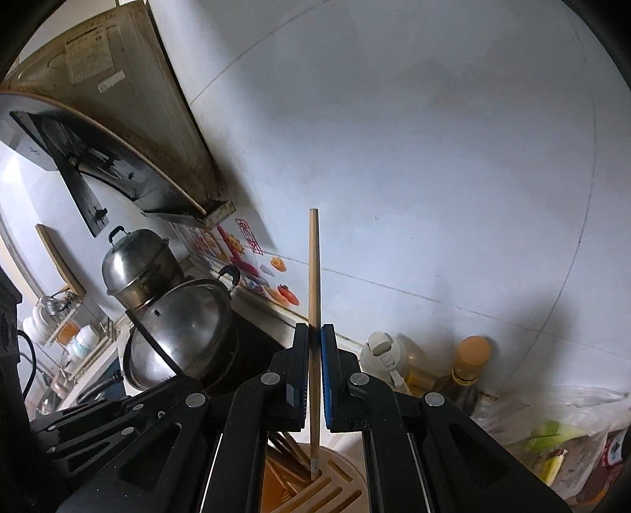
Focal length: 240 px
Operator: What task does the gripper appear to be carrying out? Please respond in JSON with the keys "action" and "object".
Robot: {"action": "picking up or placing into a holder", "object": "chopstick"}
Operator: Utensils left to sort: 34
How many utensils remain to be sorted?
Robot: 34 utensils
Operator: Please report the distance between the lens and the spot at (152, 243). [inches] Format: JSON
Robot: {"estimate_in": 27.1}
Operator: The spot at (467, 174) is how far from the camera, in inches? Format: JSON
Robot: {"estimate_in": 5.5}
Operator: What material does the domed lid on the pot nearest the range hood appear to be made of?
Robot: Shiny metal
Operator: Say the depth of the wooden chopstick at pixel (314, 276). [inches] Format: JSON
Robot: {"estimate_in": 4.9}
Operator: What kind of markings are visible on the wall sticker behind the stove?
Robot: Colourful food pictures and red characters
